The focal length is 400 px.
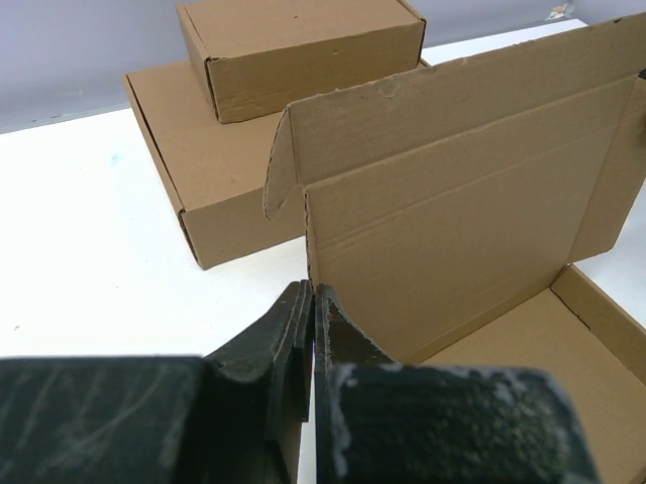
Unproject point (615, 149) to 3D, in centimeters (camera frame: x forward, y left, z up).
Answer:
(21.8, -16.1, 5.4)

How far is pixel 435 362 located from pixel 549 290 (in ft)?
0.360

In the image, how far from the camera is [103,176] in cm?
35.2

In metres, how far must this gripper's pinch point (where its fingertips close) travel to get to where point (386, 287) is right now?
0.050

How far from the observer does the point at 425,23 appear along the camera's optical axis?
0.320 m

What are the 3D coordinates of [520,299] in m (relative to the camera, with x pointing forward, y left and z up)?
(0.281, -0.138, -0.039)

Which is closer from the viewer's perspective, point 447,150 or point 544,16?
point 447,150

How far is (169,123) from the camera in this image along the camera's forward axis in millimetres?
305

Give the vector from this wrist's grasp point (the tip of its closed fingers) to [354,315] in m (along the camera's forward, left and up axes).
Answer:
(0.036, -0.017, -0.016)

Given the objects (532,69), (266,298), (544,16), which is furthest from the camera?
(544,16)

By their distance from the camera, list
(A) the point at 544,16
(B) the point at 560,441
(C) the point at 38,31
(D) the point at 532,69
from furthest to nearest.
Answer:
(A) the point at 544,16, (C) the point at 38,31, (D) the point at 532,69, (B) the point at 560,441

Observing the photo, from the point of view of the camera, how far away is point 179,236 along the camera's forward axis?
31.7 centimetres

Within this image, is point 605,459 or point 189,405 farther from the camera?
point 605,459

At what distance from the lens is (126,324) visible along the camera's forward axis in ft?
0.890

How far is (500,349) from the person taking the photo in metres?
0.267

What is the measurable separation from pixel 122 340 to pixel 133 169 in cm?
16.8

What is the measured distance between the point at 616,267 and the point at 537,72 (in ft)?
0.759

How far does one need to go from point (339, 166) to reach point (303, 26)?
221 mm

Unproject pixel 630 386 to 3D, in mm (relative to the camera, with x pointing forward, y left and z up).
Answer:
(252, -196, -91)

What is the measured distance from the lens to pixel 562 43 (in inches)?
6.17

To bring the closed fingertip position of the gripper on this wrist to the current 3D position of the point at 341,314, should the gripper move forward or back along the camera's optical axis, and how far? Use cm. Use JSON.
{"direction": "back", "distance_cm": 4.2}

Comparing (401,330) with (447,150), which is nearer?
(447,150)

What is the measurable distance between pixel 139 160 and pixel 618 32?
1.181 feet

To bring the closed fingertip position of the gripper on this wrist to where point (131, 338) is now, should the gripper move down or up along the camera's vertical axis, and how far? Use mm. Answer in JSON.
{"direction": "down", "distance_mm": 46}

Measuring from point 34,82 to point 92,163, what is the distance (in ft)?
0.407

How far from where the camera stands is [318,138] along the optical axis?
12.6 centimetres

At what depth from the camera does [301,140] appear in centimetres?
12.3
